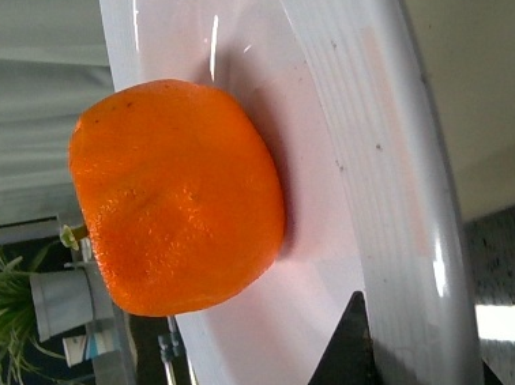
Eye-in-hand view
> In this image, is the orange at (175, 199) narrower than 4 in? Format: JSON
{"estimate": true}
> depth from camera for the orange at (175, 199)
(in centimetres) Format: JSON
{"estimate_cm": 13.8}
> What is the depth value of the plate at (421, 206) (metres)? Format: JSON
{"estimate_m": 0.058}
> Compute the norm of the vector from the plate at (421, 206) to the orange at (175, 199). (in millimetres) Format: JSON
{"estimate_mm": 94}
